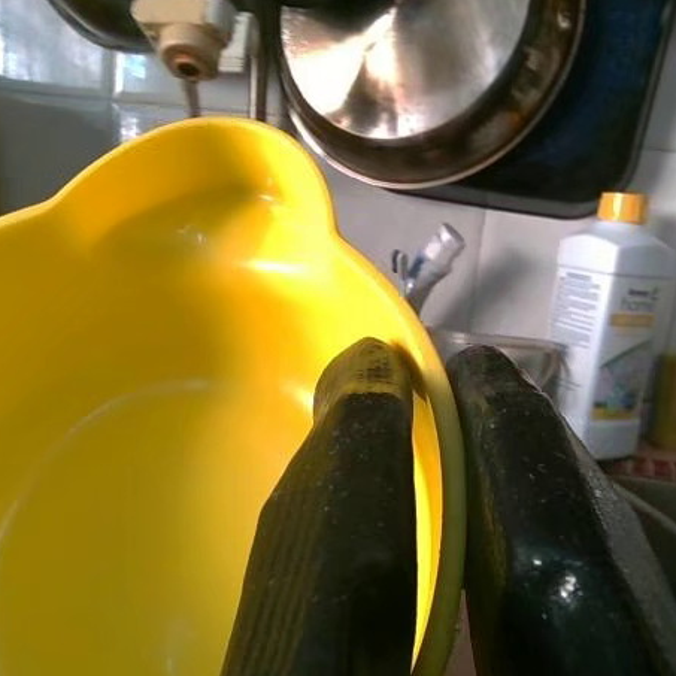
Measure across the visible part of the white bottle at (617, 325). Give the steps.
Actual span ≈ 8.2 cm
Opposite edges: (553, 311), (653, 333)
Apparent span = sqrt((653 - 553)^2 + (333 - 311)^2) = 102 px
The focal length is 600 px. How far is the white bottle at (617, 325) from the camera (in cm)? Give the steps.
Depth = focal length * actual span / apparent span = 600 * 8.2 / 102 = 48.2 cm
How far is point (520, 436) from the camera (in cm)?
6.9
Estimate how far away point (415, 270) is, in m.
0.508
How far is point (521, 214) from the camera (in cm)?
56.7
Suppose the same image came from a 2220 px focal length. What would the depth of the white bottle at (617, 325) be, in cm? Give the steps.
Depth = focal length * actual span / apparent span = 2220 * 8.2 / 102 = 178.5 cm
